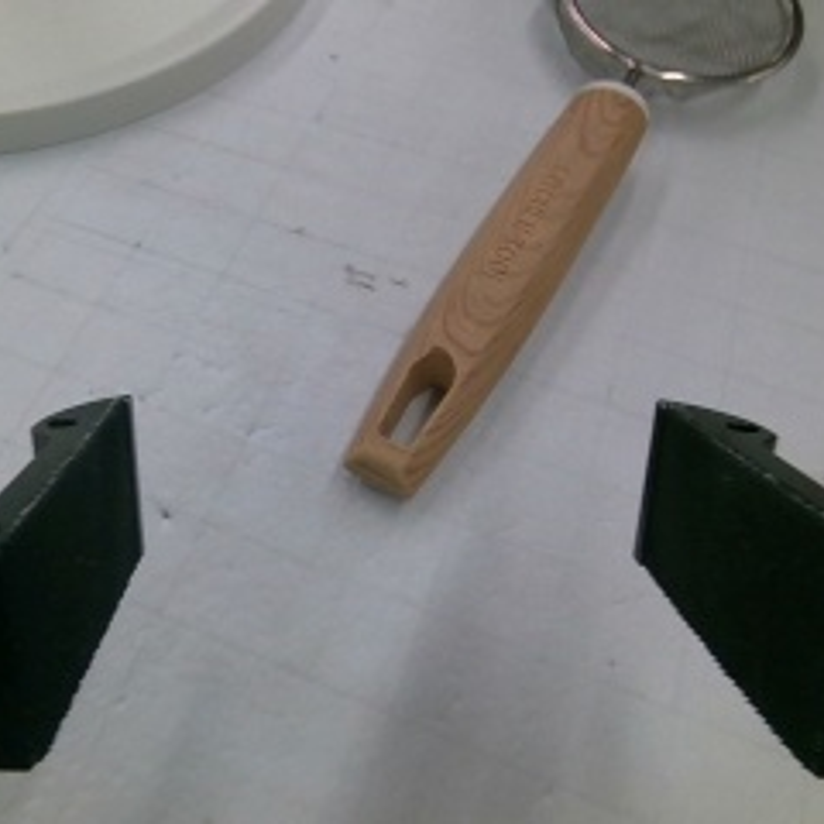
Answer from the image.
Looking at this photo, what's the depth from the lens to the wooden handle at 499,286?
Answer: Close to 16.3 cm.
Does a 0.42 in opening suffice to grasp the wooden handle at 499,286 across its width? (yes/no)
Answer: No
